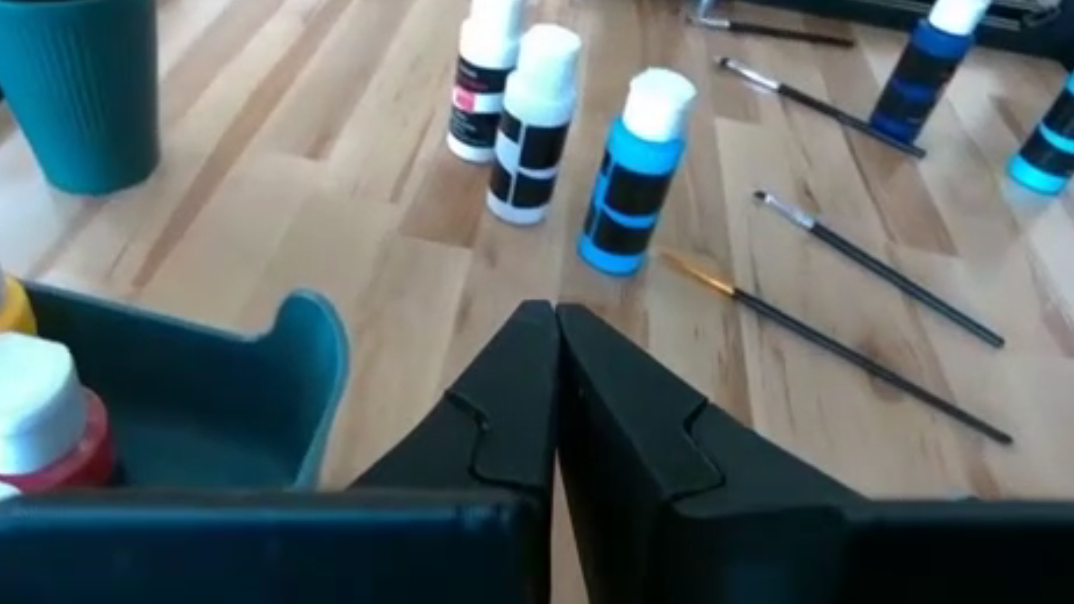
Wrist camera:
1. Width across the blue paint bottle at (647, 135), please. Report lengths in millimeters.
~32 millimeters.
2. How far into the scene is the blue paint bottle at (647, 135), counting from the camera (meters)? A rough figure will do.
~0.32 meters.
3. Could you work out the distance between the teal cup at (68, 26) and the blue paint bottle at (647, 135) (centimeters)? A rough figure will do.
~24 centimeters.
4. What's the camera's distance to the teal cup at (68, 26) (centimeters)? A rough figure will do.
~30 centimeters.
